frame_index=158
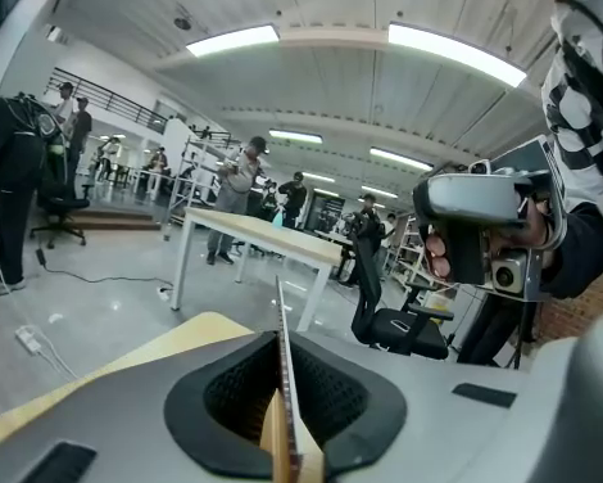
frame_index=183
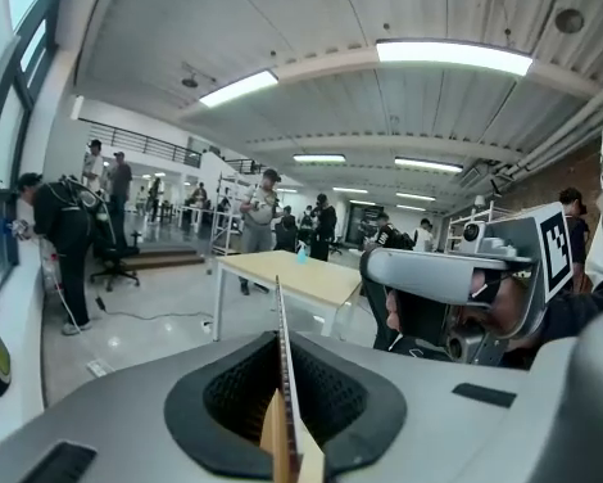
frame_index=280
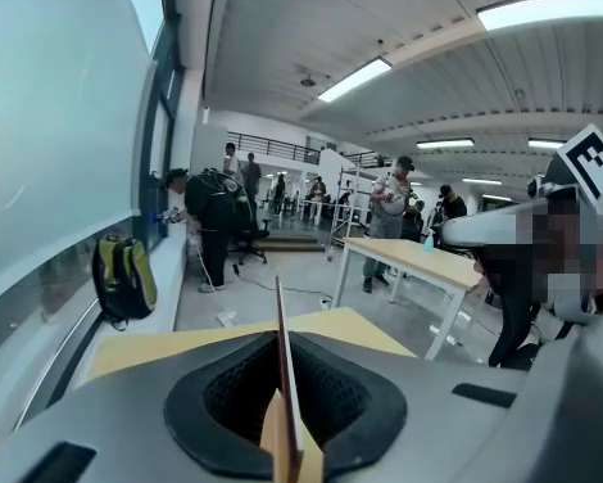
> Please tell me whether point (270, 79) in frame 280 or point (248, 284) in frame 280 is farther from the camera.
point (270, 79) in frame 280
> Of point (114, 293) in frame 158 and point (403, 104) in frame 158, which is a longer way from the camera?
point (403, 104) in frame 158
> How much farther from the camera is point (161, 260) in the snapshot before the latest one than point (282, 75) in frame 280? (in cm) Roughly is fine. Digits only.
38
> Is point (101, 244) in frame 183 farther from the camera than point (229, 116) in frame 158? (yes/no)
No
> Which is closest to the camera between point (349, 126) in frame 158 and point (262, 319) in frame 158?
point (262, 319) in frame 158
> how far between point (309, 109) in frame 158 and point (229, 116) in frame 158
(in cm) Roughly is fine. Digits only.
192
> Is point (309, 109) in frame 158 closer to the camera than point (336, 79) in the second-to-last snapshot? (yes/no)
No
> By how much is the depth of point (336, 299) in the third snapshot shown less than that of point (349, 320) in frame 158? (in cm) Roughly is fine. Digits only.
51
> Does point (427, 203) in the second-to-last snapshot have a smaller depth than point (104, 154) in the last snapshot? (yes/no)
No
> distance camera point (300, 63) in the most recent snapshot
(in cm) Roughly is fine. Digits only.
202
